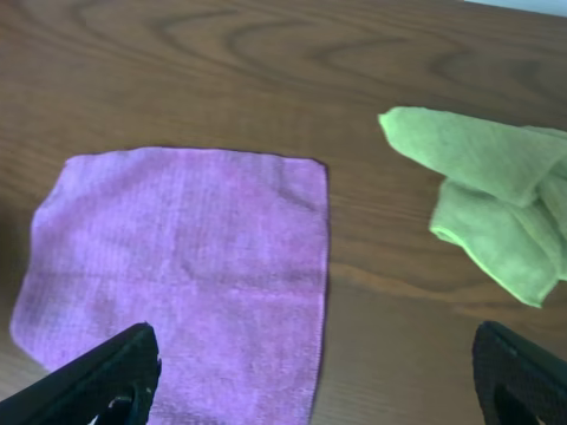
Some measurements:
Which is at a greater distance from the camera, the point at x=44, y=19 or the point at x=109, y=257? Format: JSON
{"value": "point at x=44, y=19"}
Please tell me the depth of the point at x=419, y=307 as seen from the camera. (in inches) Format: JSON
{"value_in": 14.2}
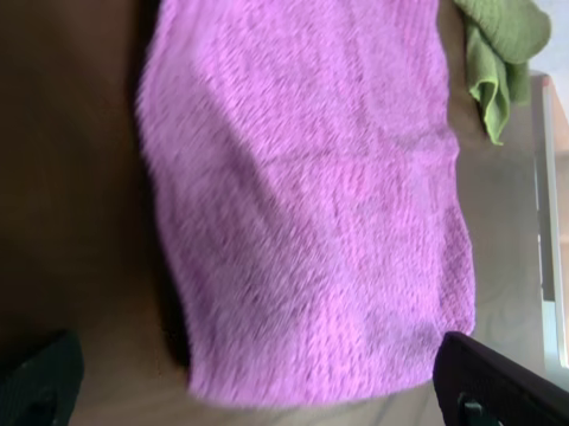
Which is at a greater distance from the camera, the point at x=87, y=124 or the point at x=308, y=266? Format: JSON
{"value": "point at x=308, y=266"}
Please tell me the depth of the point at x=236, y=131 as seen from the camera. (in inches) Format: JSON
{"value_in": 5.6}
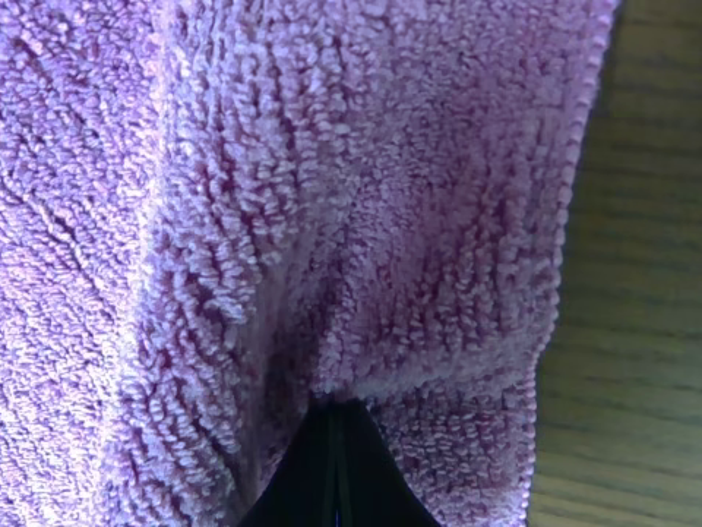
Please tell me the depth of the point at x=215, y=230 as seen from the camera. (in inches) Format: JSON
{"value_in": 3.1}
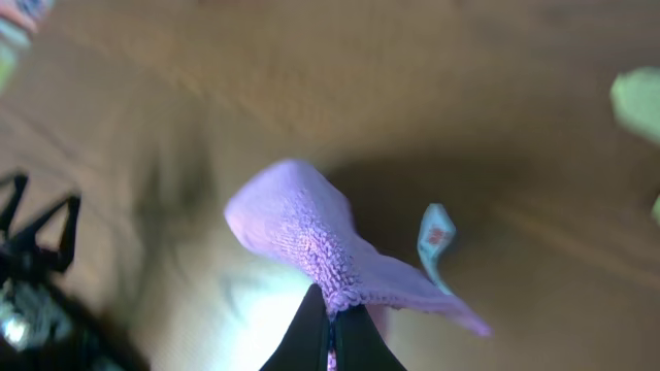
Please tell me the depth of the point at x=172, y=262 as seen from the camera. (in inches) Format: JSON
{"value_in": 18.8}
